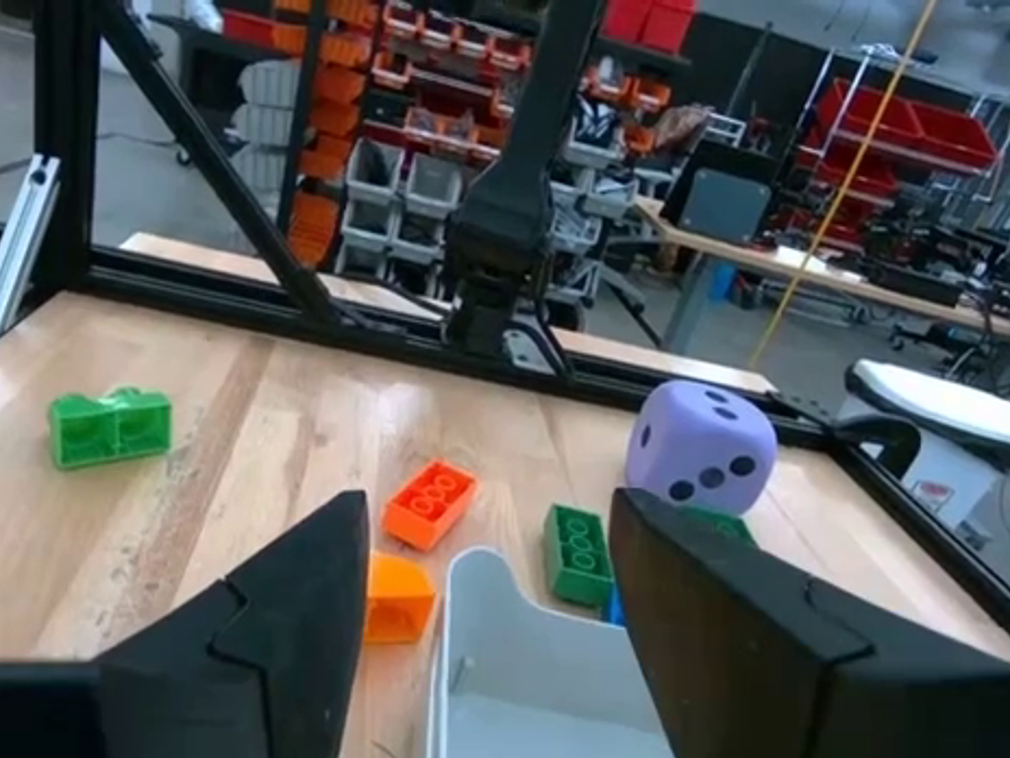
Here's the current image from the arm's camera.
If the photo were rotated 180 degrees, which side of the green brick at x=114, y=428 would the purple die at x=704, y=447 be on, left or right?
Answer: Left.
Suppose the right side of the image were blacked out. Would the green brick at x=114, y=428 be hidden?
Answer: No.
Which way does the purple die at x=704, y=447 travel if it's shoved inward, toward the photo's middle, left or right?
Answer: Left.
